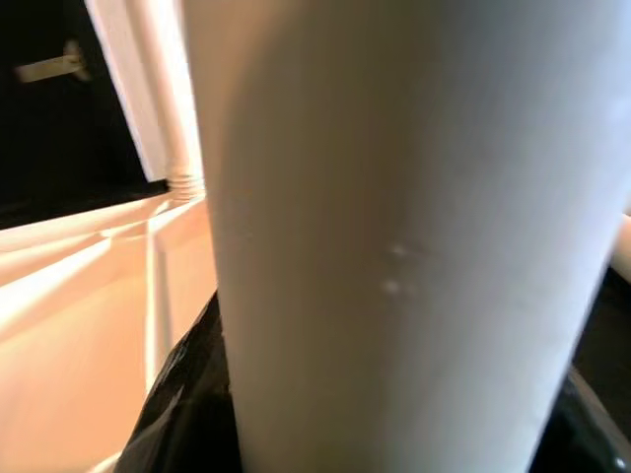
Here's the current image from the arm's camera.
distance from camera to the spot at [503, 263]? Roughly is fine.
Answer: 51 mm
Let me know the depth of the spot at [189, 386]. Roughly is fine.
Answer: 61 mm
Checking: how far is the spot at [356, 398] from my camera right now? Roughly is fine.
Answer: 60 mm
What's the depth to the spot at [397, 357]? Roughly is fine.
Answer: 57 mm
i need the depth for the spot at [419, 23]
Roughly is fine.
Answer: 41 mm
